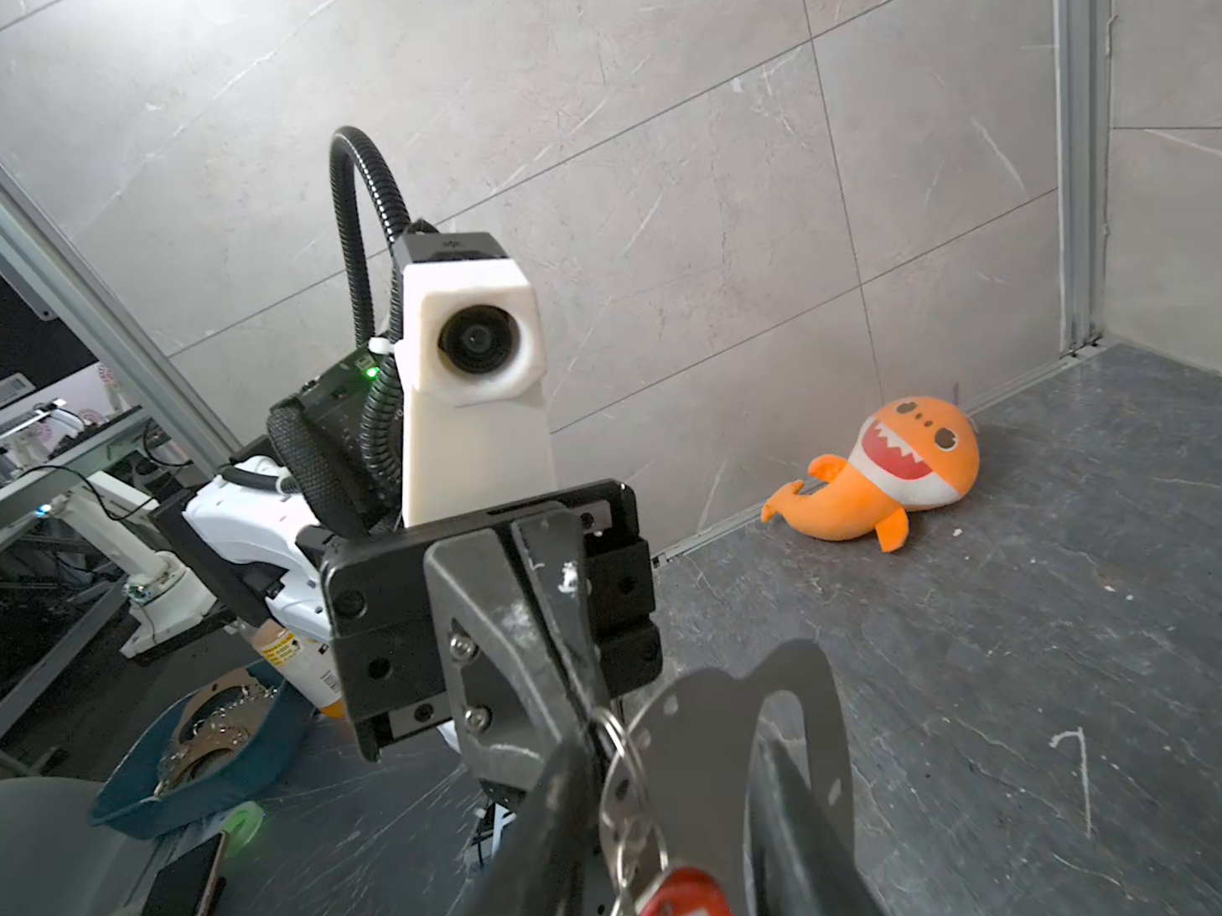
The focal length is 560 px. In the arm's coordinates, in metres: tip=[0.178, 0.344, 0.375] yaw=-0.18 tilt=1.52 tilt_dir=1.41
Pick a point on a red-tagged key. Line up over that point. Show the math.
Red-tagged key: pixel (690, 911)
Where the gripper would land: (720, 871)
Gap right in the image: about -0.006 m
Gap up in the image: about -0.004 m
Image right, in the arm's axes = (cos(yaw), sin(yaw)) = (cos(-0.18), sin(-0.18)) = (0.984, -0.179)
Image up, in the arm's axes = (-sin(yaw), cos(yaw)) = (0.179, 0.984)
Move = gap right * image right + gap up * image up = -0.006 * (0.984, -0.179) + (-0.004) * (0.179, 0.984) = (-0.007, -0.003) m
Goal = tip + move = (0.178, 0.344) + (-0.007, -0.003) = (0.171, 0.341) m
Length of the move = sqrt((-0.007)^2 + (-0.003)^2) = 0.008 m
Already lined up (within 0.02 m)? 0.008 < 0.02, so yes
